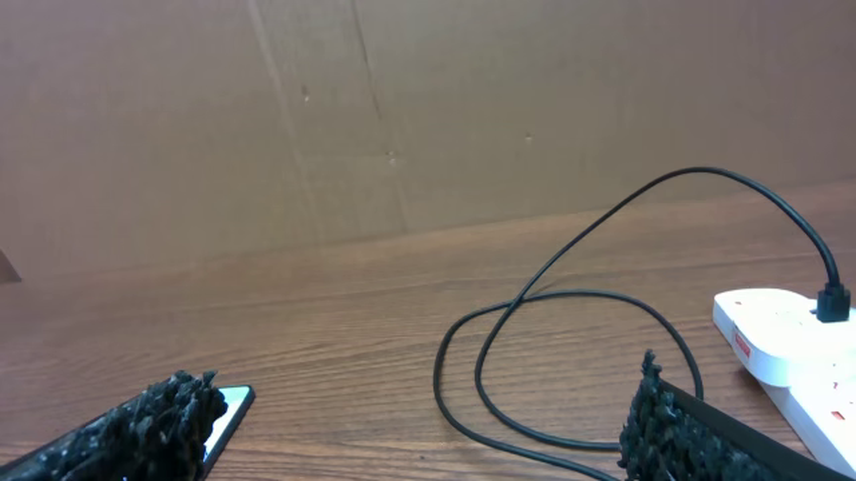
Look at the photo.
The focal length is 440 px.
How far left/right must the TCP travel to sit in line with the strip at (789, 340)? 8.6 inches to the right
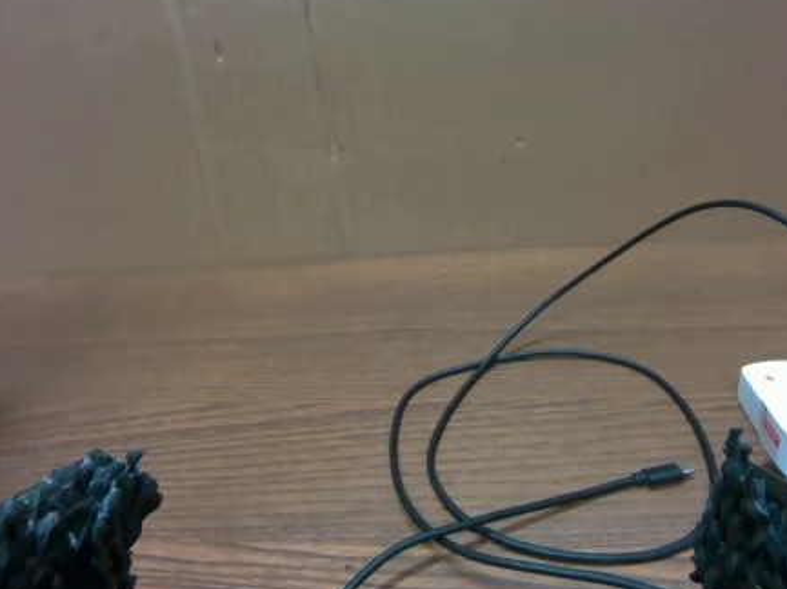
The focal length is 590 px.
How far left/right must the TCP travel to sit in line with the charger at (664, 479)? 5.1 inches to the right
